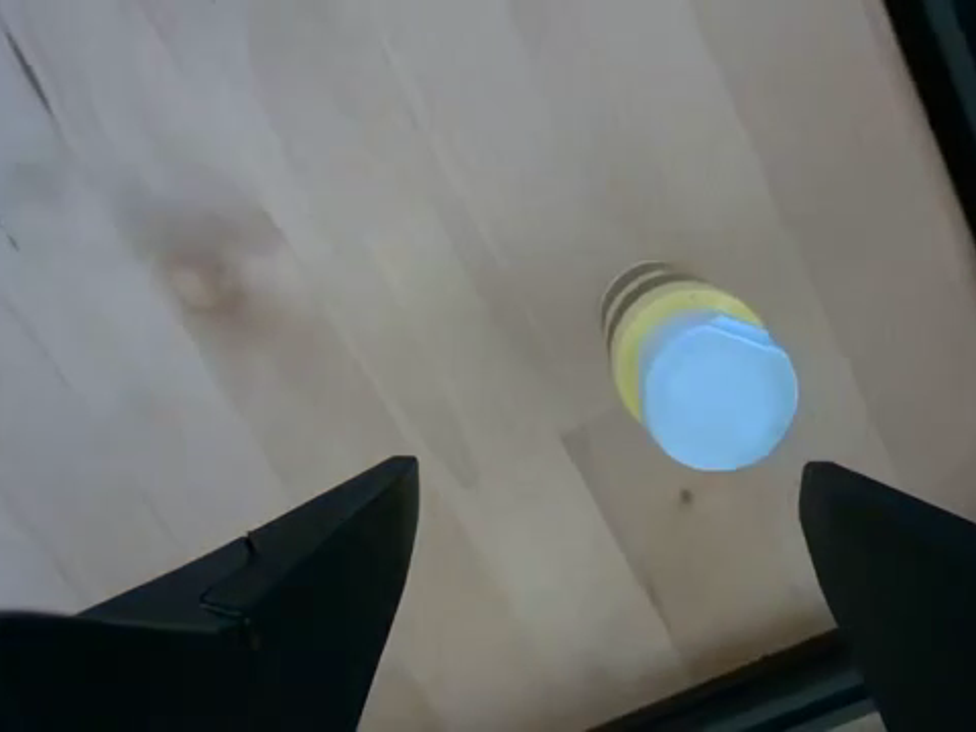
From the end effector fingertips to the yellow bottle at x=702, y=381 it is 0.024 m.
